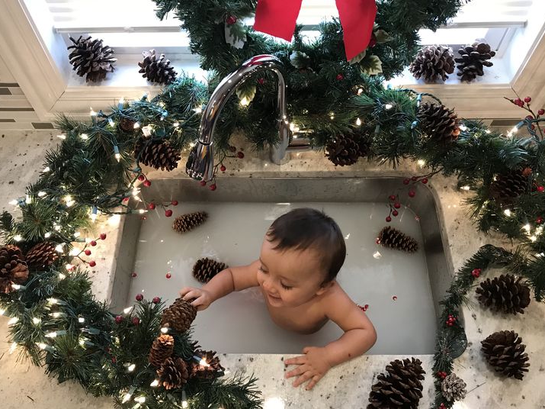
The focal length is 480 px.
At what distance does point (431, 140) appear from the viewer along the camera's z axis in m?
1.04

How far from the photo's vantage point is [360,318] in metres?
1.00

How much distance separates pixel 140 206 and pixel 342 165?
53 centimetres

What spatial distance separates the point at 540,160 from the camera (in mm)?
978

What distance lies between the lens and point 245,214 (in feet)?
4.24

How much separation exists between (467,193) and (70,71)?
3.41 feet

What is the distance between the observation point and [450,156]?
3.43 feet

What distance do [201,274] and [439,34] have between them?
86 cm

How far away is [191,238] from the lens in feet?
4.15

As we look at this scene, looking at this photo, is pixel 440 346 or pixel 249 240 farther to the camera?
pixel 249 240

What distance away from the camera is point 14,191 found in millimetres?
1171

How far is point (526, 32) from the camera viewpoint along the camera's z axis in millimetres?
1139

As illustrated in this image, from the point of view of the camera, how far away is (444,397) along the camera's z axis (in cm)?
84

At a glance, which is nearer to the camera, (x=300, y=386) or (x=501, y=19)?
(x=300, y=386)

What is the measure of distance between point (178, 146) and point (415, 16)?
0.56 meters

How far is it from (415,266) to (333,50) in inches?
22.9

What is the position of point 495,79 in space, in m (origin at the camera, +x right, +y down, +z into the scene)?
(0.56, -0.31, 1.21)

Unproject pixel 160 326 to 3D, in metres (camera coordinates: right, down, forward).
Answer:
(-0.21, 0.23, 0.89)

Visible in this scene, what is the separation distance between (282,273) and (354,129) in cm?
38

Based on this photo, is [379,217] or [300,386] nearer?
[300,386]

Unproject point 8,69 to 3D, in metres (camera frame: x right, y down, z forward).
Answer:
(-0.63, -0.32, 1.15)
